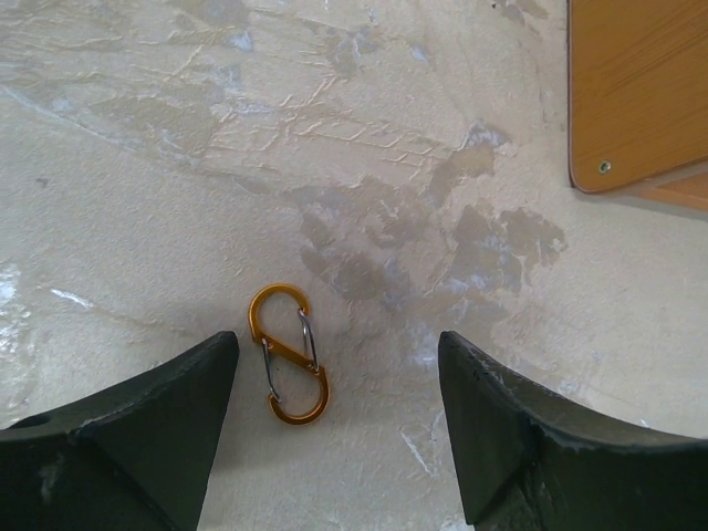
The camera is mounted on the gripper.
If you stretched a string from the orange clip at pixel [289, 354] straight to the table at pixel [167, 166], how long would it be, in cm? 8.1 cm
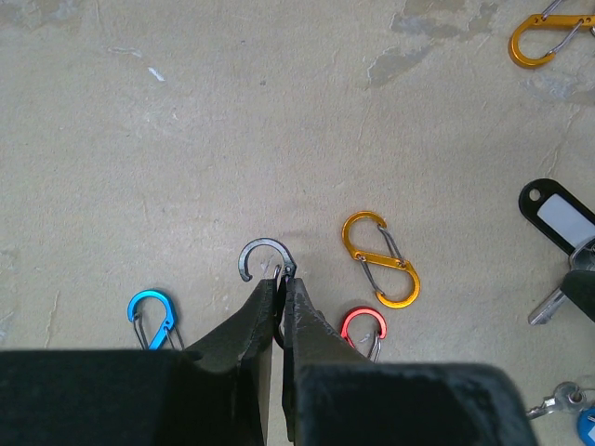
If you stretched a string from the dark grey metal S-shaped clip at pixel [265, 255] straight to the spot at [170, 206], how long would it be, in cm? 5.3 cm
